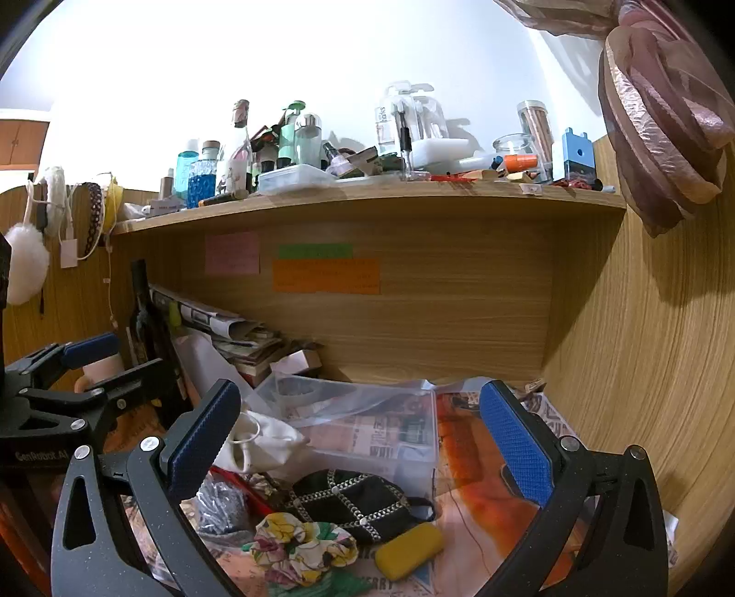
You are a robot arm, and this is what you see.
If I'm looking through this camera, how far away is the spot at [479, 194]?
9.3 in
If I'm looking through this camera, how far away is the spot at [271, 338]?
20.2 in
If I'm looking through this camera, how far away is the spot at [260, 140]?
16.4 in
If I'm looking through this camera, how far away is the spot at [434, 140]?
10.7 in
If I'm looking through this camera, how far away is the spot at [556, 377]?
15.2 in
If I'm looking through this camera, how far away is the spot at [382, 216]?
16.5 in
